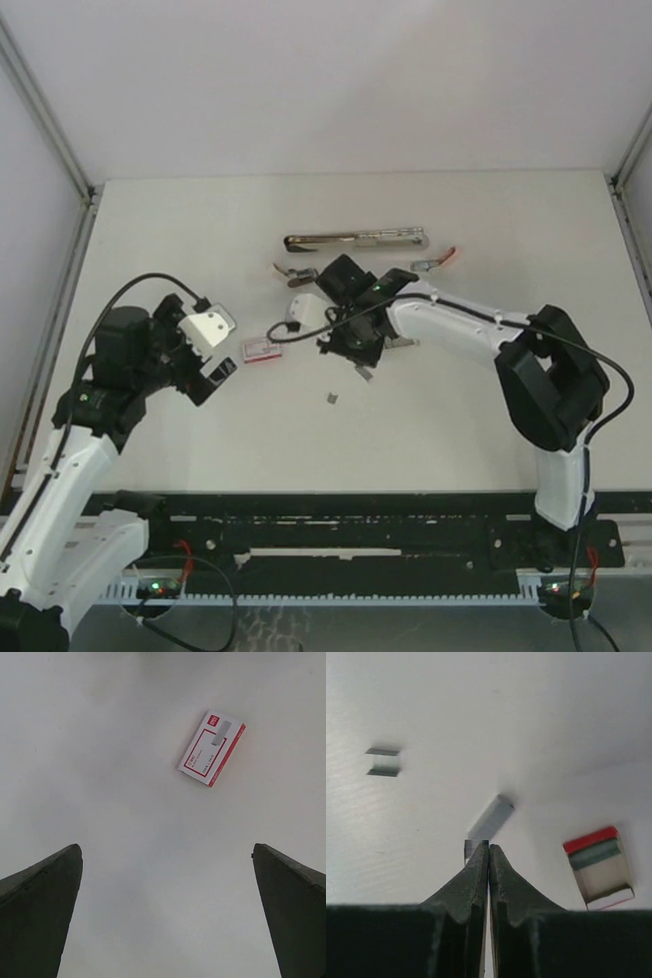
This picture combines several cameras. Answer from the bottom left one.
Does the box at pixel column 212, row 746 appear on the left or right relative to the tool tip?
Right.

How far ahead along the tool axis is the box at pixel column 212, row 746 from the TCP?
6.3 inches.

